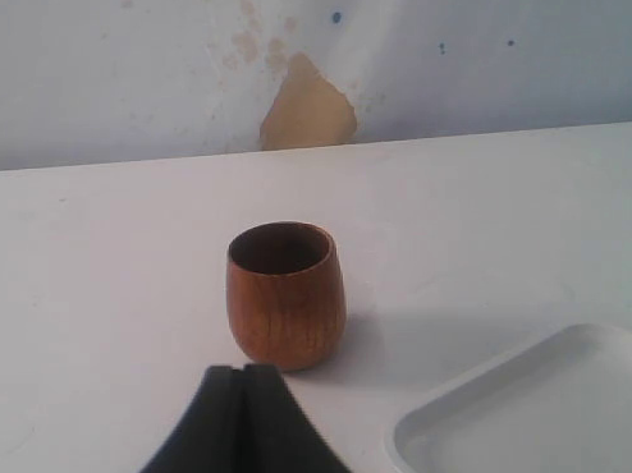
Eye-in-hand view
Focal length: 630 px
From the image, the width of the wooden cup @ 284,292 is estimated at 2.8 in.
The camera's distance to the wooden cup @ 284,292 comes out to 14.1 in.
